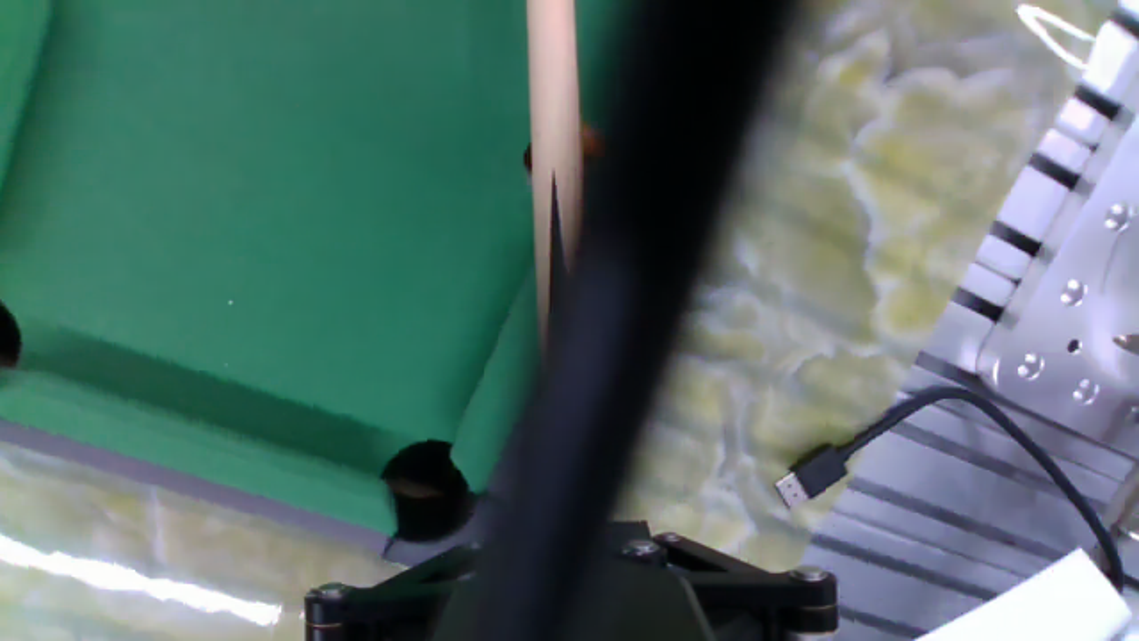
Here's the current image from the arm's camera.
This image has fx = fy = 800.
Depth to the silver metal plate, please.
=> 44.2 cm
